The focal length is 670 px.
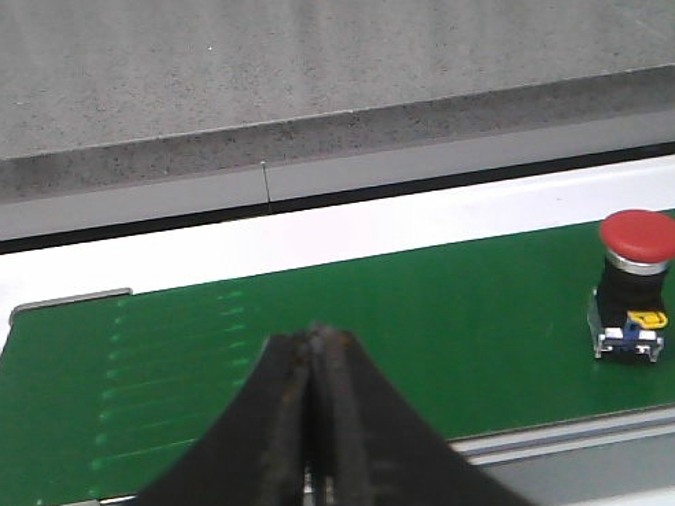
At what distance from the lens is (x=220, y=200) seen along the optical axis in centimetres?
60.6

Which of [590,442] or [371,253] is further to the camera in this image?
[371,253]

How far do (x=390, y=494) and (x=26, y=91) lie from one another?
68.3cm

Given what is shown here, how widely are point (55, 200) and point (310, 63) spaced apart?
0.269 m

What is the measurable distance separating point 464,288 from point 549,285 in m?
0.050

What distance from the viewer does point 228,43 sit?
709 mm

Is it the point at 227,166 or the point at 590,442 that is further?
the point at 227,166

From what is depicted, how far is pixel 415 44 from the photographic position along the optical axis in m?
0.663

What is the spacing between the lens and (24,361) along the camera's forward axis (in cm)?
39.6

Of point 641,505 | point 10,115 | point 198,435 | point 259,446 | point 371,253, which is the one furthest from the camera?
point 10,115

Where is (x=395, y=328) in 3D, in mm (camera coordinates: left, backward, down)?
(-34, -396, 44)

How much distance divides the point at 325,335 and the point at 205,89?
54.5 centimetres

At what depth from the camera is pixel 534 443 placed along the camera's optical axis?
34.2 centimetres

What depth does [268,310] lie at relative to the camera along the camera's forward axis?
0.416 m

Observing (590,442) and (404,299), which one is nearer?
(590,442)

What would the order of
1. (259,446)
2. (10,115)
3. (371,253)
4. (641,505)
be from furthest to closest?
(10,115) > (371,253) > (641,505) > (259,446)

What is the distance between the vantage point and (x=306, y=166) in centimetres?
59.5

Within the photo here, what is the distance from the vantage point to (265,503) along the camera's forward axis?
0.212 feet

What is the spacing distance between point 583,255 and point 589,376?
0.332 feet

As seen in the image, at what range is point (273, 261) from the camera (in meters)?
0.562

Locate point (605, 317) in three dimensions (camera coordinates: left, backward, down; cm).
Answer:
(-13.9, -36.1, 3.3)

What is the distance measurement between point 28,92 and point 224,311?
378 mm

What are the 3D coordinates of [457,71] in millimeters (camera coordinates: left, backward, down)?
(-108, -604, -163)
